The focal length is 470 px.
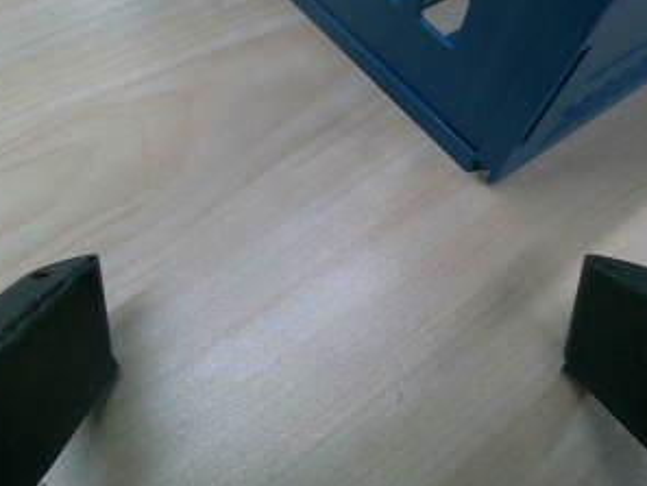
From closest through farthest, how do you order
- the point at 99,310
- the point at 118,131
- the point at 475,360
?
the point at 99,310, the point at 475,360, the point at 118,131

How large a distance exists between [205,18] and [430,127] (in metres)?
0.076

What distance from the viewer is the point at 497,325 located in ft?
0.335

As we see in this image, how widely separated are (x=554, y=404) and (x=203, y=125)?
0.102m

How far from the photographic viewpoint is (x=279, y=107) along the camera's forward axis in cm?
12.6

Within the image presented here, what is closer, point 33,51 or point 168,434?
point 168,434

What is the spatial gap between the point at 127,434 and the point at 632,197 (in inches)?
4.97

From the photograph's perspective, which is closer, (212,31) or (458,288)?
(458,288)

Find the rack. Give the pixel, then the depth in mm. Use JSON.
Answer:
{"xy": [502, 79], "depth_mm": 98}

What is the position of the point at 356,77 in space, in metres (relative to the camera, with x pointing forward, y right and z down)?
(0.132, 0.009, -0.046)

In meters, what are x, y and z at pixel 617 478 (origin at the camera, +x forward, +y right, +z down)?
(0.091, 0.054, 0.043)

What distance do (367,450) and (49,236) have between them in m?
0.083

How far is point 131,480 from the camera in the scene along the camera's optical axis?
0.273 feet

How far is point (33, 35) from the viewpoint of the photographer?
0.435 feet

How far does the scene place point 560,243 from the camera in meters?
0.112

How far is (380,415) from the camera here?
0.092 meters

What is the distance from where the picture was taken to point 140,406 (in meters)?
0.089

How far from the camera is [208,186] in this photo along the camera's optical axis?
0.370 feet
